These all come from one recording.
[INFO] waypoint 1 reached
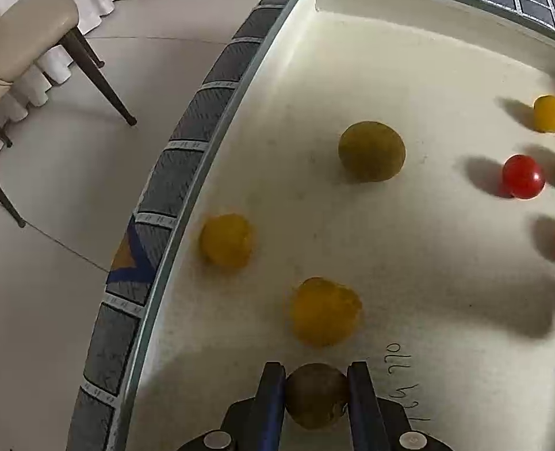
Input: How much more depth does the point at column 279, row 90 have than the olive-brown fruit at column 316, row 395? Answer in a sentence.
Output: Depth difference is 77 millimetres.
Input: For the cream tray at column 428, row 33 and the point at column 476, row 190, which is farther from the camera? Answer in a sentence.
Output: I'd go with the cream tray at column 428, row 33.
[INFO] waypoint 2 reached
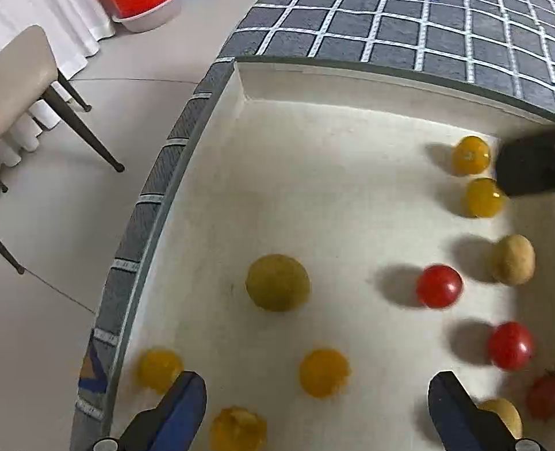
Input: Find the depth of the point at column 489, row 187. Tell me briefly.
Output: Close to 155 millimetres.
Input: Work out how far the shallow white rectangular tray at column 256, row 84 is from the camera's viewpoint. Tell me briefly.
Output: 216 millimetres.
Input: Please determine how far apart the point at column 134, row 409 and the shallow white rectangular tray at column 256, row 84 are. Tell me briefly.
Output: Around 197 millimetres, point to point.
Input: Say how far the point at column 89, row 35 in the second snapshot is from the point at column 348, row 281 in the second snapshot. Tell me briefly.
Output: approx 1652 millimetres
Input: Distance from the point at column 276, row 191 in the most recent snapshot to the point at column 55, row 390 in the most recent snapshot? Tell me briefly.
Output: 906 millimetres or so.
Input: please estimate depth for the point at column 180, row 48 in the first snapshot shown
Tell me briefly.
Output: Maybe 1038 millimetres.
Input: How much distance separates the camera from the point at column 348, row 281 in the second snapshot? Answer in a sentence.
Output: The depth is 164 millimetres.
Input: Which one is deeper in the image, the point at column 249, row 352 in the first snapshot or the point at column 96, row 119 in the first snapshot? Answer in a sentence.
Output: I'd go with the point at column 96, row 119 in the first snapshot.
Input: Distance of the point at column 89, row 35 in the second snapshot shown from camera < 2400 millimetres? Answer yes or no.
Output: Yes
